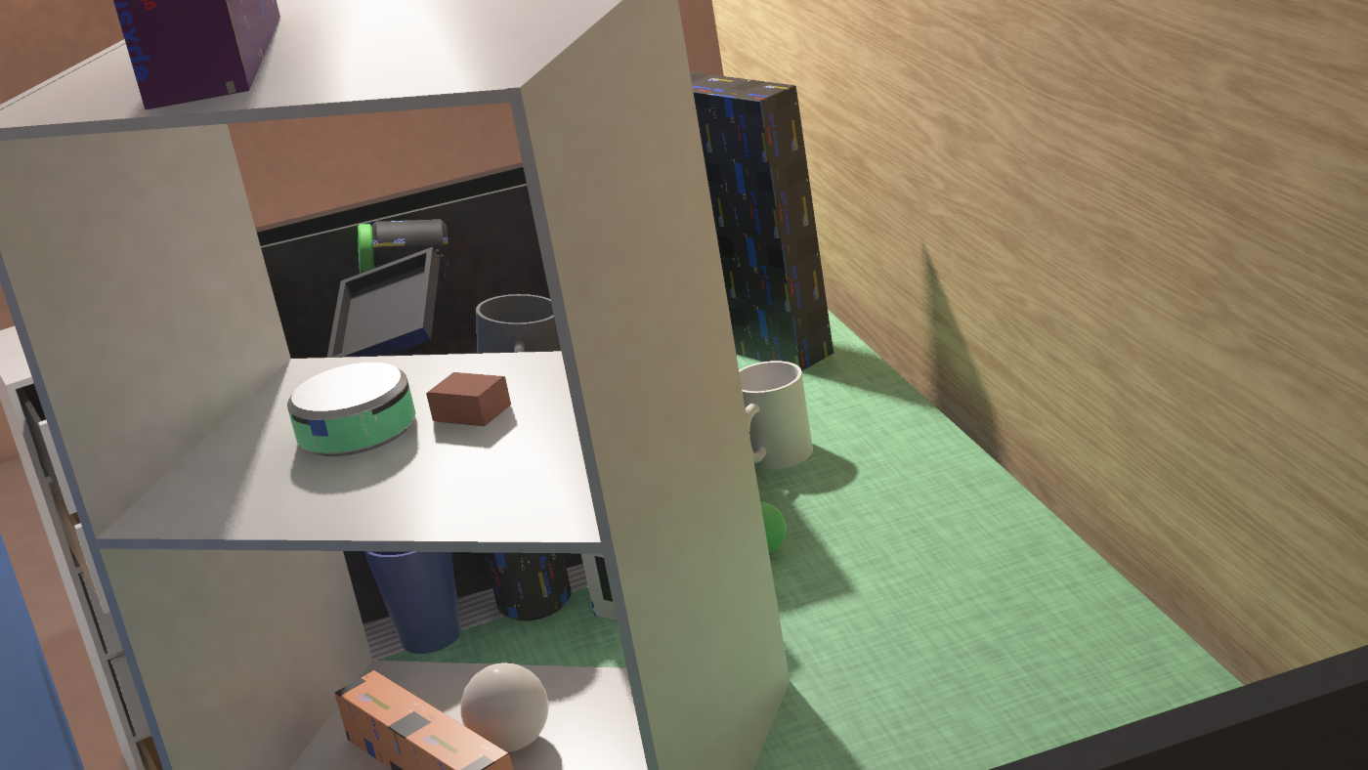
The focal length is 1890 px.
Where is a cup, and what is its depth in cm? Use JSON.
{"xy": [418, 597], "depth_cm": 157.8}
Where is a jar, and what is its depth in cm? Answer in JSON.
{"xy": [401, 242], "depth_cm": 208.9}
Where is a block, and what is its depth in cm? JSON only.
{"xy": [468, 399], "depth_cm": 130.2}
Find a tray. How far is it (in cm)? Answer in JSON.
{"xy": [386, 308], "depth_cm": 201.6}
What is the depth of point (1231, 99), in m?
1.245
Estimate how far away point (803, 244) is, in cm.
196.6
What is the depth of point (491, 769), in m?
1.352
